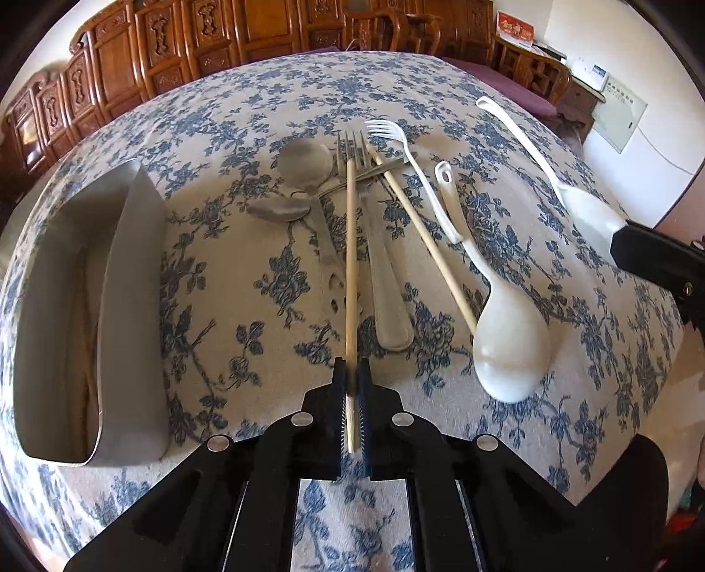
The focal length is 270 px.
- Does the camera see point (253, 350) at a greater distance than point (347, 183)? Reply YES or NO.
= NO
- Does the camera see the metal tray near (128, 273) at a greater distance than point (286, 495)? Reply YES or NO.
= YES
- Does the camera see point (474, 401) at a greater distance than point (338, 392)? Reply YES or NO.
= YES
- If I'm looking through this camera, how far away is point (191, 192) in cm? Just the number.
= 18.7
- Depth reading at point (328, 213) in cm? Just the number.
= 17.5
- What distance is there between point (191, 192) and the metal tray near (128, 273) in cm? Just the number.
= 11.2
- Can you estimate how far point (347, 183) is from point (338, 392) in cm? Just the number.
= 14.1
